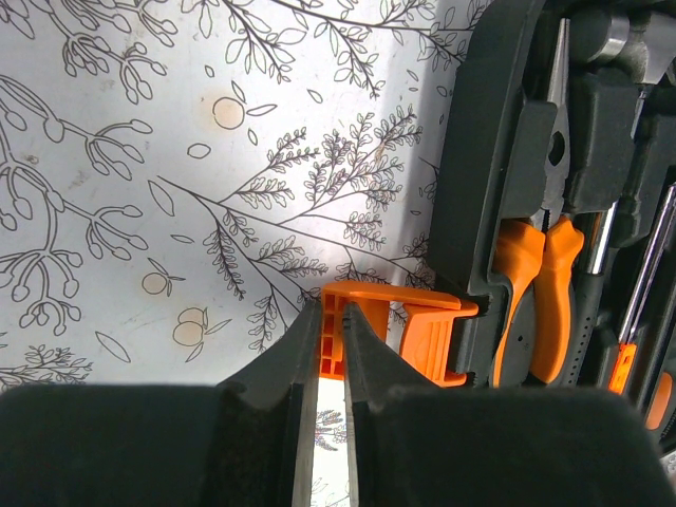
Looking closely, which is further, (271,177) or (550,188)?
(550,188)

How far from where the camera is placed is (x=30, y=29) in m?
0.093

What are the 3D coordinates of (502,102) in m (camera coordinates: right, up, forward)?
(0.049, 0.048, 0.124)

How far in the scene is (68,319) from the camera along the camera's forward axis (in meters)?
0.114

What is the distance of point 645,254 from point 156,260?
218mm

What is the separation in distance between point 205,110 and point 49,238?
53mm

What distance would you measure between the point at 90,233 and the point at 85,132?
1.05 inches

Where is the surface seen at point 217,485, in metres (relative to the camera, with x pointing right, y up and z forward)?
(-0.009, -0.016, 0.029)

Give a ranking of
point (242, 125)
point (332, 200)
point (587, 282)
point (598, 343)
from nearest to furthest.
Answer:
point (242, 125)
point (332, 200)
point (587, 282)
point (598, 343)

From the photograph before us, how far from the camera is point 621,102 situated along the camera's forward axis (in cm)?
15.3

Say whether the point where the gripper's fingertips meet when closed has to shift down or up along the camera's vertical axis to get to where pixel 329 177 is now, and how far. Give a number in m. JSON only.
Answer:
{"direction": "up", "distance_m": 0.046}

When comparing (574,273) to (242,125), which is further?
(574,273)

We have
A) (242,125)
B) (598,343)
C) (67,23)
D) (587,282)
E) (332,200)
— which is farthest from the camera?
(598,343)

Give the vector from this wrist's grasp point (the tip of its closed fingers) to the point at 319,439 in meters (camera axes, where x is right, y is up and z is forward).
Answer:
(-0.005, -0.057, 0.022)

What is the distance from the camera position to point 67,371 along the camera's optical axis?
118mm

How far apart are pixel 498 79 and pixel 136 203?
0.373ft

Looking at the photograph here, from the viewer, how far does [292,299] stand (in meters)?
0.145

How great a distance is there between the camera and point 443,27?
14.0 centimetres

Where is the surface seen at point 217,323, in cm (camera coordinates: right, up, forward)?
(-4.1, -2.1, 13.5)

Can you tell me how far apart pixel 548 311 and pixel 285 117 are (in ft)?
0.442

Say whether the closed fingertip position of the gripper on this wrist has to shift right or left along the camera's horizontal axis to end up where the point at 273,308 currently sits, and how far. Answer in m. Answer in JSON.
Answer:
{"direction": "left", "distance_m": 0.020}

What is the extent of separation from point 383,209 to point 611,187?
0.097 meters

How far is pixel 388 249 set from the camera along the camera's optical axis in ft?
0.519

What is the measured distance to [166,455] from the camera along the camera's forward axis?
0.031 metres

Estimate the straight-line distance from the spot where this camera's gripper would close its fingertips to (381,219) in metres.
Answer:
0.039

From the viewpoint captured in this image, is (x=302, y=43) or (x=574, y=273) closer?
(x=302, y=43)

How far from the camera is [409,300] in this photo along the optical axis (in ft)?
0.449
